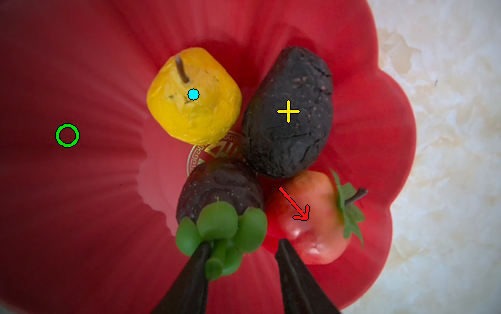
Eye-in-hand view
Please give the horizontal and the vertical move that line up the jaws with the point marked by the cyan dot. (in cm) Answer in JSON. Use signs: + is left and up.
{"left_cm": 2.5, "up_cm": 7.3}
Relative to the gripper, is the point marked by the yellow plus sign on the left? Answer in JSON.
{"answer": false}
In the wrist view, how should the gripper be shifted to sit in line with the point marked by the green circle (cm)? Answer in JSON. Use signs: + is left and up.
{"left_cm": 10.3, "up_cm": 5.0}
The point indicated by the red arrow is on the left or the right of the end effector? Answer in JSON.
{"answer": "right"}
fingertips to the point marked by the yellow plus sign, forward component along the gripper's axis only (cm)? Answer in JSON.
{"answer_cm": 3.4}
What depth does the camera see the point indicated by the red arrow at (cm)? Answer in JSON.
{"answer_cm": 11.1}
